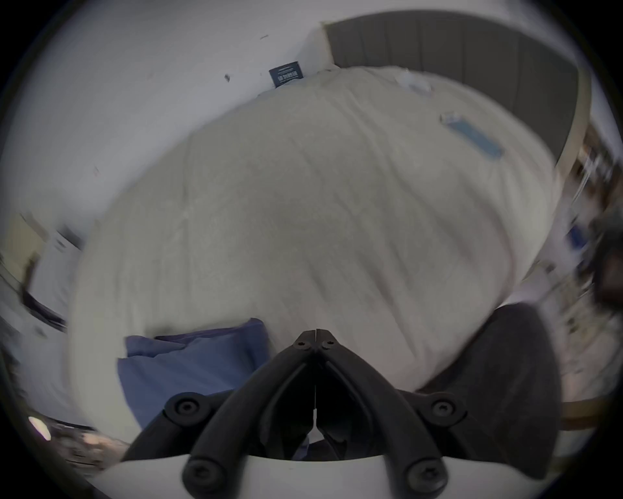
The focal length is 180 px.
Operator: distance from camera to the spot at pixel (402, 195)?
1. 16.5 inches 2. 8.0 inches 3. 33.8 inches 4. 69.6 inches
Robot: 2
Operator: Is the distance from the camera to the spot at pixel (330, 256) smaller than the distance from the camera to the spot at pixel (368, 115)?
1. No 2. Yes
Robot: 2
Operator: What's the distance from my viewpoint to the spot at pixel (258, 190)?
1. 5.7 inches 2. 28.1 inches 3. 16.5 inches 4. 9.7 inches
Robot: 4
Operator: Where along the depth axis is the spot at pixel (275, 318), counting from the camera?
1. 14.9 inches 2. 9.9 inches 3. 22.5 inches 4. 6.5 inches
Robot: 4
Operator: Estimate how far from the lens the spot at pixel (216, 326) is.
1. 4.5 inches 2. 6.6 inches
Robot: 2
Operator: Let me know whether the spot at pixel (429, 264) is farther from the camera than 3 inches.
1. Yes 2. No
Robot: 1
